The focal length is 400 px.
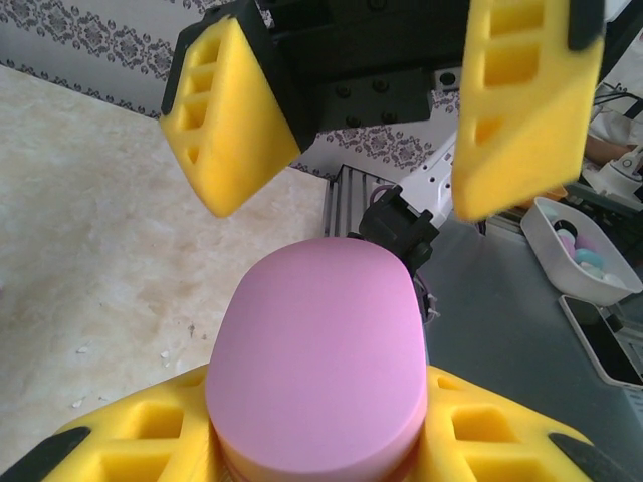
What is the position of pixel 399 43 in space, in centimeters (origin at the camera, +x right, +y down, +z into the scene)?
(3.0, -7.2, 14.1)

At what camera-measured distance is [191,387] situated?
0.253 feet

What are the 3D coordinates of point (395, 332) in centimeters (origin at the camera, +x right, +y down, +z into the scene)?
(1.5, 1.6, 7.3)

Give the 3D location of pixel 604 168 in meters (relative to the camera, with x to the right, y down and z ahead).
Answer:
(0.896, -0.236, 1.210)

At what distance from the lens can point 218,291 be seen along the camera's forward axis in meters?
0.466

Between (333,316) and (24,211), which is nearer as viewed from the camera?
(333,316)

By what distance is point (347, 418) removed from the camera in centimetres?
6.1

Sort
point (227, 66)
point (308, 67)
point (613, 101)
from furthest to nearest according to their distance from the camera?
1. point (613, 101)
2. point (308, 67)
3. point (227, 66)

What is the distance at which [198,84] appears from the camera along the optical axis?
0.131 metres

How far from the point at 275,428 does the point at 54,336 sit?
389 mm

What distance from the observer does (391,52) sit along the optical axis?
14.5cm

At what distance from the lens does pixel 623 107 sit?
66.0 centimetres

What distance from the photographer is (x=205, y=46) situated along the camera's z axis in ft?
0.434

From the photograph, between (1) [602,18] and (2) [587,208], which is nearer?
(1) [602,18]

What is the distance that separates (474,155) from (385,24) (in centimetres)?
8.1

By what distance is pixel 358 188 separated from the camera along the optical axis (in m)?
0.750

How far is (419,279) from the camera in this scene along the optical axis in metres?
0.599

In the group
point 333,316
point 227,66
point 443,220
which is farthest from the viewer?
point 443,220

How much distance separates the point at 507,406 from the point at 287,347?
41mm

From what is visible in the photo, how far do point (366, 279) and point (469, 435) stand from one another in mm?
34

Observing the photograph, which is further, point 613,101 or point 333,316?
point 613,101

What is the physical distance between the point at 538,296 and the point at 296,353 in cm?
74.0
